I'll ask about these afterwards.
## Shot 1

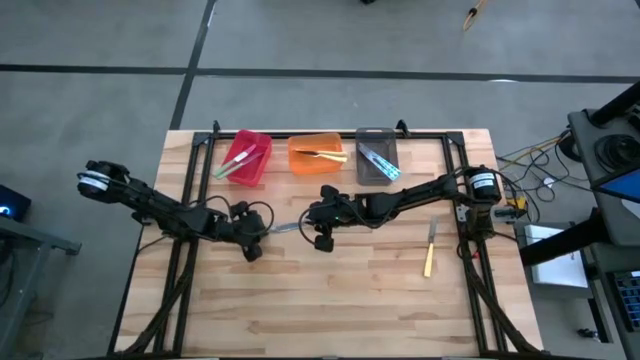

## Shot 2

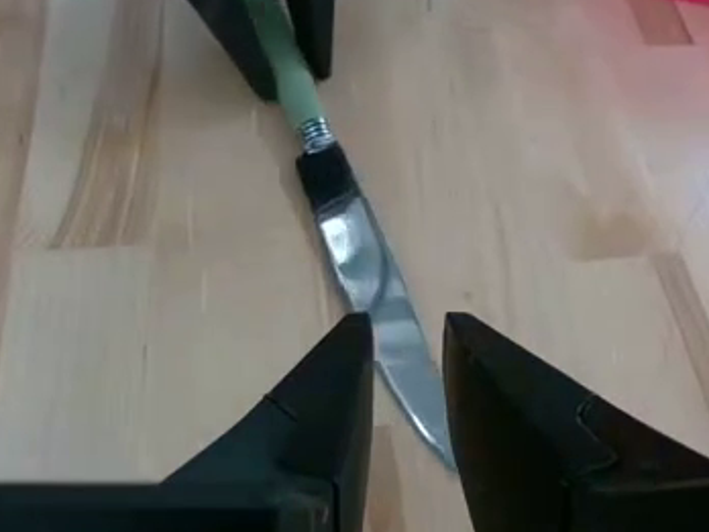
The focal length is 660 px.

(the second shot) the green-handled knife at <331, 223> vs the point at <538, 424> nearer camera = point at <538, 424>
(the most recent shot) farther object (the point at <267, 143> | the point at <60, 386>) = point at <267, 143>
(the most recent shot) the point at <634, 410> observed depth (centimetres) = 20.0
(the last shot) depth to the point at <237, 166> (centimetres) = 22.9
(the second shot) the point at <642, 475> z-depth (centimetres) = 6.1
